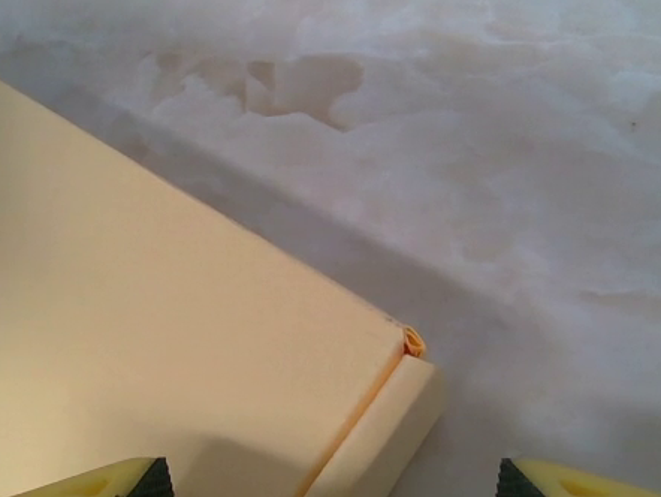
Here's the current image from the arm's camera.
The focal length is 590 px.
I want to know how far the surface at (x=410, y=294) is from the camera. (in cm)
14.5

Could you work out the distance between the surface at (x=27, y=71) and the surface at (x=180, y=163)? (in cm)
8.8

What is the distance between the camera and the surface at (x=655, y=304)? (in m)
0.130

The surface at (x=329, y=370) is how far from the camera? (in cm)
10.0

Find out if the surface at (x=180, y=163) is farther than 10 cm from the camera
yep

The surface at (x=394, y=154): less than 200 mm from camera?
yep

